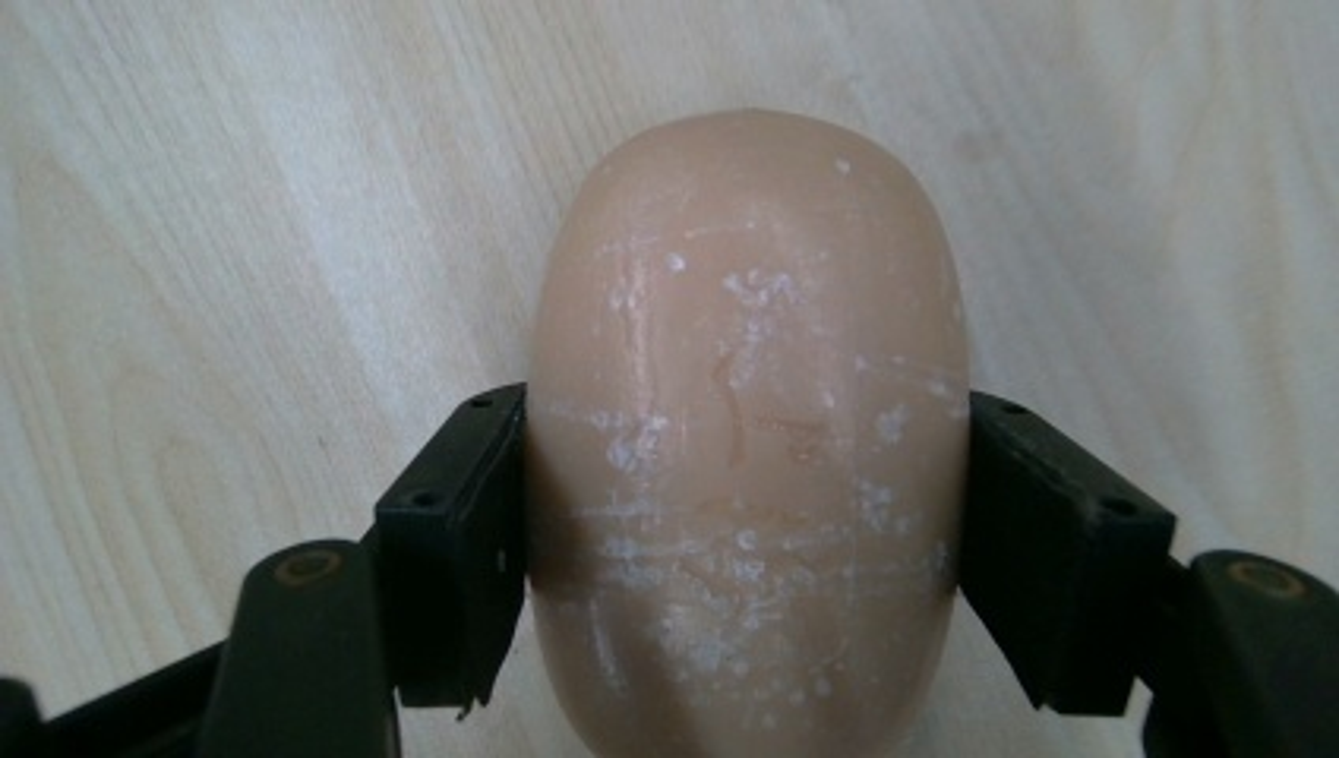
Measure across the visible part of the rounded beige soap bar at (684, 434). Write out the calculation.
Real span ≈ 5.1 cm
Opposite edges: (528, 434), (964, 434)
Apparent span = 964 - 528 = 436 px
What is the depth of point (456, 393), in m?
0.115
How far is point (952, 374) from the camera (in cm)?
7.9
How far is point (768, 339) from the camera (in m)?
0.071
